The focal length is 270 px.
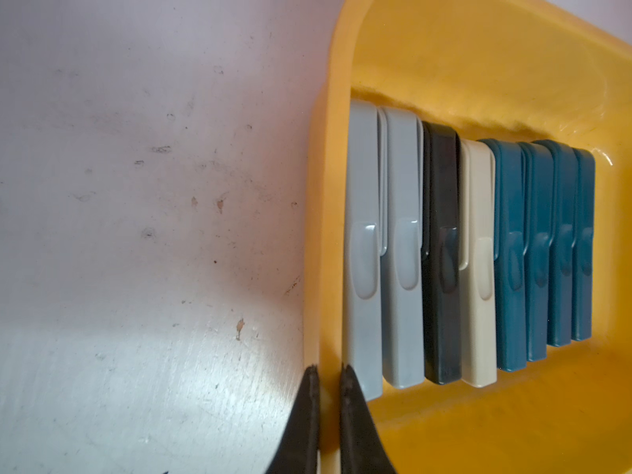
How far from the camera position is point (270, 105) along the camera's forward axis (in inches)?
5.63

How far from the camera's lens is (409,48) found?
0.432 feet

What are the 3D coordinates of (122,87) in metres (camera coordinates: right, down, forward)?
(-0.087, -0.063, 0.121)

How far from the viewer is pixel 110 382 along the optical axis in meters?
0.12

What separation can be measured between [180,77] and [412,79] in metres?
0.13

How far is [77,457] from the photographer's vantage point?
123 mm

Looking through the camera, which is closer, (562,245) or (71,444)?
(71,444)

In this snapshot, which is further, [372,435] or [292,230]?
[292,230]

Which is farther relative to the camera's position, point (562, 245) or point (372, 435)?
point (562, 245)

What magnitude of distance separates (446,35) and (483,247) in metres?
0.11

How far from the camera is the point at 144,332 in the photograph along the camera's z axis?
0.423 ft

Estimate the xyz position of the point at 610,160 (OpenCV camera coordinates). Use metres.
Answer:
(0.285, -0.069, 0.244)

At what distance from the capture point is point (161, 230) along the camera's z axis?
0.13m

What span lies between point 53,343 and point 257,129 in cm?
12.8

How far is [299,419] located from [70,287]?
11.5 cm

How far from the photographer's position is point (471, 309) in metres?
0.16

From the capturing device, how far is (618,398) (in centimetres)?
20.5
